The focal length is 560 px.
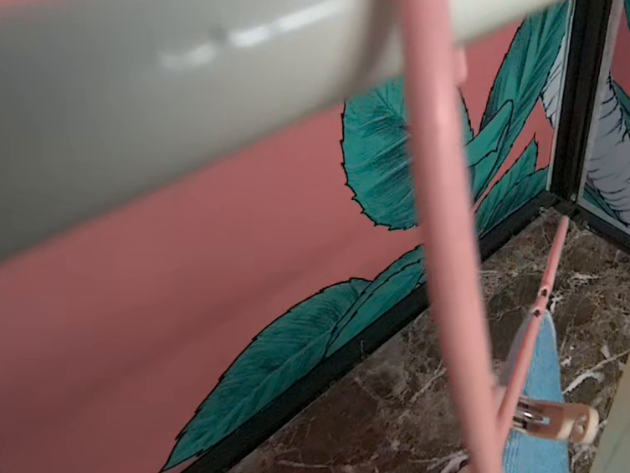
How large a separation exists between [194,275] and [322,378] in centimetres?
18.5

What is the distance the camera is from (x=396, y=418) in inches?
19.86

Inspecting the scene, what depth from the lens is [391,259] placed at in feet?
1.914

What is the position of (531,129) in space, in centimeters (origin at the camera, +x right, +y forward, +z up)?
(25.3, 61.5, 11.8)

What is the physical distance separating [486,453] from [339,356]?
1.711 ft

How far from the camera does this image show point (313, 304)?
0.546 metres

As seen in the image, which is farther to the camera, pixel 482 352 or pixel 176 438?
pixel 176 438

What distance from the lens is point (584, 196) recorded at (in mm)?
703

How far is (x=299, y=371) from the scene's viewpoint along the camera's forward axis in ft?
1.886

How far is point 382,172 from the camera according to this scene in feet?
1.703

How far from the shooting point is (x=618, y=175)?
644 millimetres

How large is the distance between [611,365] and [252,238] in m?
0.346

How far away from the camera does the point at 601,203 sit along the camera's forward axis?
2.244ft

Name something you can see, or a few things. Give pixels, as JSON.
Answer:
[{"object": "pink hanger", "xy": [441, 219]}]

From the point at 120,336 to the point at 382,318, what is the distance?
0.867 ft

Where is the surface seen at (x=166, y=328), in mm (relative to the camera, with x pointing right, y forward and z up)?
(-104, 468, -64)
